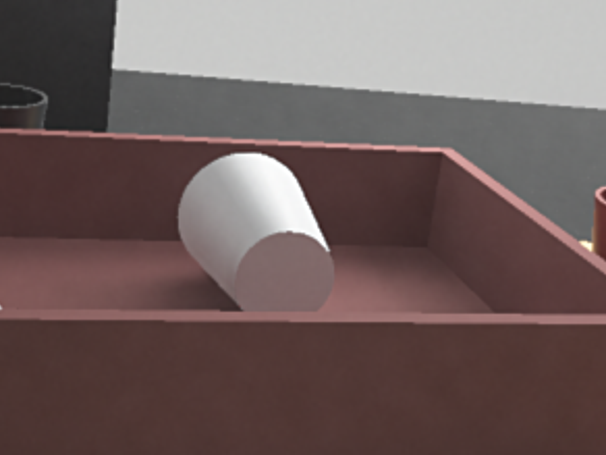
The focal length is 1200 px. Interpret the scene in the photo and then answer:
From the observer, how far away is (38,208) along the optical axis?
2.586 ft

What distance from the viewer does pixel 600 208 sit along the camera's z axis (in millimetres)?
751

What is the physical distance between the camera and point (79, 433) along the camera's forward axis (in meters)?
0.529

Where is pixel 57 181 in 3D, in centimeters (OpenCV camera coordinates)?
(-16.3, -3.0, 78.5)

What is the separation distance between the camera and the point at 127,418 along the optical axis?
0.533 m

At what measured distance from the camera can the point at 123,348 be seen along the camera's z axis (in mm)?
521

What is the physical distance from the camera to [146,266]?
0.772 m

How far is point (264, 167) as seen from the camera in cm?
73.8

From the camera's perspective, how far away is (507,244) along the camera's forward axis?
762 mm

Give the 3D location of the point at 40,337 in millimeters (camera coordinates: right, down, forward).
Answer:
(-112, 47, 508)

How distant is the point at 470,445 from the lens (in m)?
0.589

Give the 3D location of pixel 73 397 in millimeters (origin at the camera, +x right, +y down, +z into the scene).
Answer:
(-100, 74, 522)
